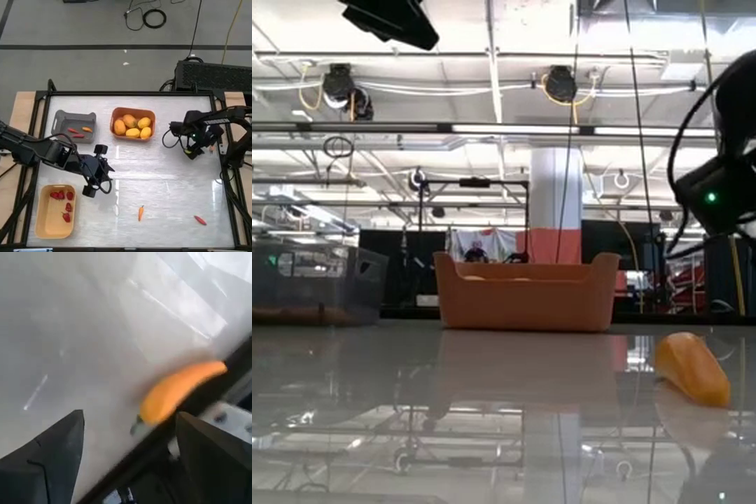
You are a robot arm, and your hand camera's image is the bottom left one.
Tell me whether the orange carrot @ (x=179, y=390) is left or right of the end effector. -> Right, that's it.
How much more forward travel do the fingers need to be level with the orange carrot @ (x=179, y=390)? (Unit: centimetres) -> About 2.3 cm, forward only.
